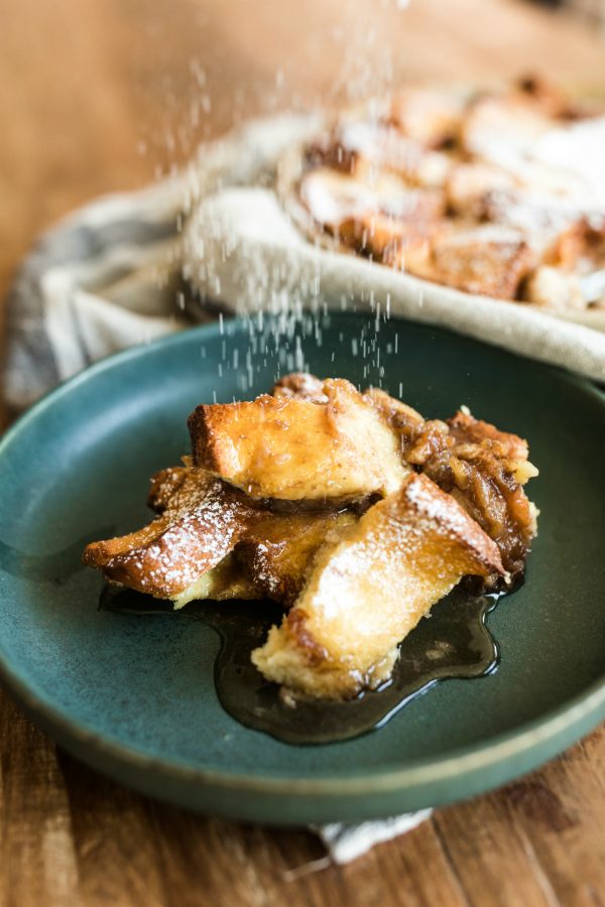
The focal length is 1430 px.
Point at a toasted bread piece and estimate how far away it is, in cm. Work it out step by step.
Pixel: (249, 545)
Edges: (86, 549), (358, 517)
Size in the image = √((358 - 86)² + (549 - 517)²) = 274 px
True size ≈ 8.7 cm
Distance = focal length · true size / size in the image = 1430 · 8.7 / 274 = 45.4 cm
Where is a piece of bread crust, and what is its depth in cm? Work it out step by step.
Pixel: (375, 591)
Edges: (282, 683), (458, 506)
Size in the image = √((458 - 282)² + (683 - 506)²) = 250 px
True size ≈ 7.5 cm
Distance = focal length · true size / size in the image = 1430 · 7.5 / 250 = 42.9 cm
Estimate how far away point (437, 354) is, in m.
0.564
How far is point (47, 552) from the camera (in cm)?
49.7
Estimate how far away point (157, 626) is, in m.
0.460
